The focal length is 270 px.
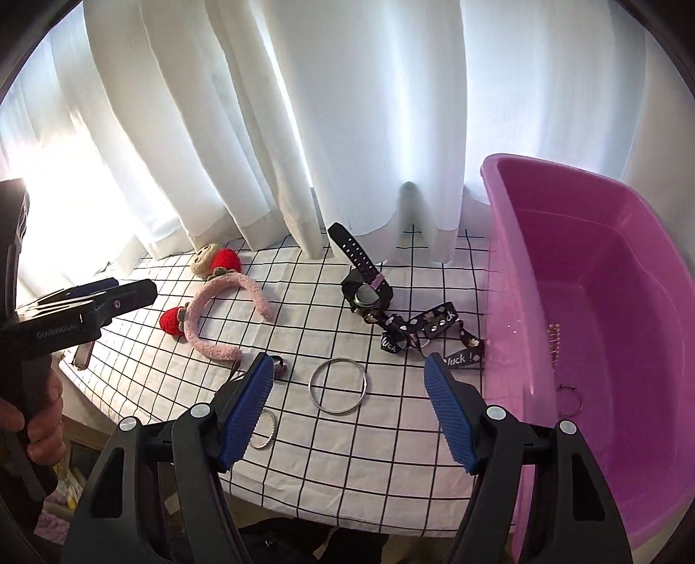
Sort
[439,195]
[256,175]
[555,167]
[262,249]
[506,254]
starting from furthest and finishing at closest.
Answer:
1. [262,249]
2. [256,175]
3. [439,195]
4. [555,167]
5. [506,254]

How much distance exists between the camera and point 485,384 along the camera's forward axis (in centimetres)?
26.5

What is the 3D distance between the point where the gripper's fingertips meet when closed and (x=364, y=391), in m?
0.188

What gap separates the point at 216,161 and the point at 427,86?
29.3 centimetres

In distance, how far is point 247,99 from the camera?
241 millimetres

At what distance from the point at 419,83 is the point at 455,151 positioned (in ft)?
0.295

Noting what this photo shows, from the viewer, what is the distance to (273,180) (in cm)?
34.1

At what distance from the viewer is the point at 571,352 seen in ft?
0.848

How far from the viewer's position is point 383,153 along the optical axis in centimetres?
28.2

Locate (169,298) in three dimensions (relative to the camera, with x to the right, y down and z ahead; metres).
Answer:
(-0.375, 0.005, 0.464)

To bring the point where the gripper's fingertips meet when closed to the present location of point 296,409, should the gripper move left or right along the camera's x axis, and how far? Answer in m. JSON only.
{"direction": "left", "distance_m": 0.066}

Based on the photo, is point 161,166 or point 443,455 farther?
point 161,166

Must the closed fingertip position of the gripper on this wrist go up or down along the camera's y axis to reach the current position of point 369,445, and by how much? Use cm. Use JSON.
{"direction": "down", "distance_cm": 12.9}

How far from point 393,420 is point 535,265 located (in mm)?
284

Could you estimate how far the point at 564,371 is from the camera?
250mm

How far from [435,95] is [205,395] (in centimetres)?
47.5

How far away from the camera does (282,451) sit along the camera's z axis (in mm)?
273

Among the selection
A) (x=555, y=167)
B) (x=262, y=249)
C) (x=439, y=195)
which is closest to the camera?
(x=555, y=167)

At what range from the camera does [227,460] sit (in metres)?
0.061

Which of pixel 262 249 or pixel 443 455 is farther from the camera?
pixel 262 249

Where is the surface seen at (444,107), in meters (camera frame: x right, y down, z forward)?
(0.095, -0.189, 0.205)

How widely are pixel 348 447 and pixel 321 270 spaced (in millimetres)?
265

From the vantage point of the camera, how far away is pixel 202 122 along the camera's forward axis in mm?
260

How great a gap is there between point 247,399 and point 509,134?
37.1 cm

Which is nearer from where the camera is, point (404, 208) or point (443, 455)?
point (443, 455)

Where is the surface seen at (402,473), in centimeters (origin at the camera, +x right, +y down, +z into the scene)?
(5.7, 19.1, 23.7)

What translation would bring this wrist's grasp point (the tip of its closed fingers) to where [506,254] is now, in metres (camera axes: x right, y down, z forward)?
(0.102, -0.064, 0.023)
